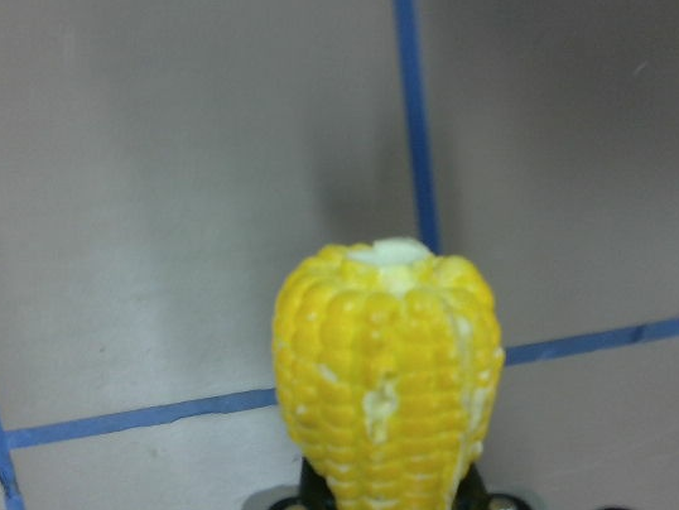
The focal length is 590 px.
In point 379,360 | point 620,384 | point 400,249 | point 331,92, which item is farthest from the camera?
point 620,384

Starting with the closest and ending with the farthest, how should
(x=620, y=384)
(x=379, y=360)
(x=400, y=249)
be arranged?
(x=379, y=360)
(x=400, y=249)
(x=620, y=384)

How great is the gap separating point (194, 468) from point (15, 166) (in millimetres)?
170

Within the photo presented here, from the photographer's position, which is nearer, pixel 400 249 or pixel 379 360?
pixel 379 360

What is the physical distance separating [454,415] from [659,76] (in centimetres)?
23.5

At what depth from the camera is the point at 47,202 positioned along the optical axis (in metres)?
0.27

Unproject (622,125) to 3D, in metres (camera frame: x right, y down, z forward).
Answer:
(0.134, -0.061, 0.277)

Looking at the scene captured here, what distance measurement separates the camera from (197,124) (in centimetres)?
26.8

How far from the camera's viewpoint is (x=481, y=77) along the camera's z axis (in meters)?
0.27

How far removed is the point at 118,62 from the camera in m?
0.26

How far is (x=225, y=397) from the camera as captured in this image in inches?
11.43

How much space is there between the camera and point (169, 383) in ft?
0.94

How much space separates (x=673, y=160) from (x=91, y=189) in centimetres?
27.5

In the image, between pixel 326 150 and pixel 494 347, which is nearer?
pixel 494 347

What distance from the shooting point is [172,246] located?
27.7 cm

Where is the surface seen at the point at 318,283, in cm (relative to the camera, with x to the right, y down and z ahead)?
(-0.4, 0.6, 12.5)

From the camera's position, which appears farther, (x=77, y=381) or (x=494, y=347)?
(x=77, y=381)

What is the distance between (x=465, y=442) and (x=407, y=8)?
207mm

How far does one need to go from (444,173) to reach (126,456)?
21.0cm

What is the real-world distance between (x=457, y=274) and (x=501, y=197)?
0.17 metres

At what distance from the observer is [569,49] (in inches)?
10.64

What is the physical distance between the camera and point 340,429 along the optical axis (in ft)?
0.37

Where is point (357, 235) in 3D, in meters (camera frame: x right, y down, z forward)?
(0.009, -0.009, 0.281)
